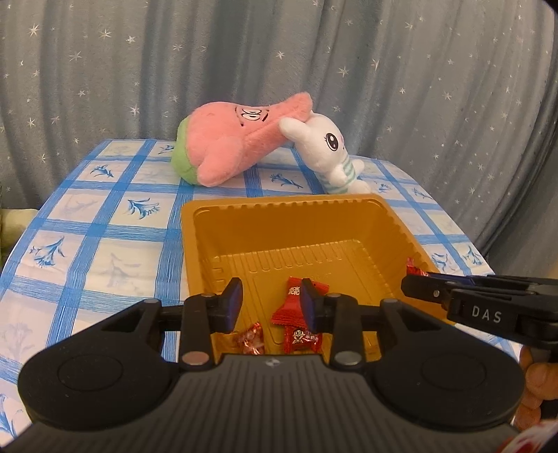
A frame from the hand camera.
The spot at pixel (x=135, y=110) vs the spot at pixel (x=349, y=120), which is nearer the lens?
The spot at pixel (x=135, y=110)

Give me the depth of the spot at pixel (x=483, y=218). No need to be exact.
About 911 mm

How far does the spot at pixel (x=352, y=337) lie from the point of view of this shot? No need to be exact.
About 70 mm

